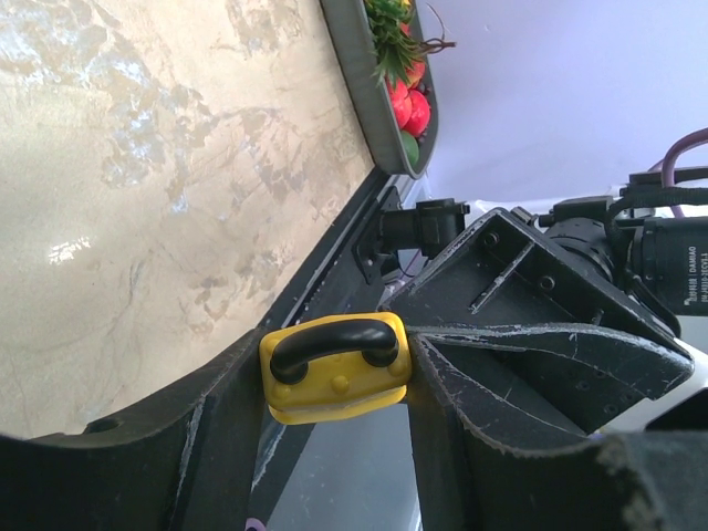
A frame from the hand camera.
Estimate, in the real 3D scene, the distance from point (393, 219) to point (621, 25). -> ~18.7 inches
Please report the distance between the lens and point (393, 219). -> ~26.1 inches
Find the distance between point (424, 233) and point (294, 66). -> ~11.3 inches
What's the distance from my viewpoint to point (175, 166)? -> ~13.5 inches
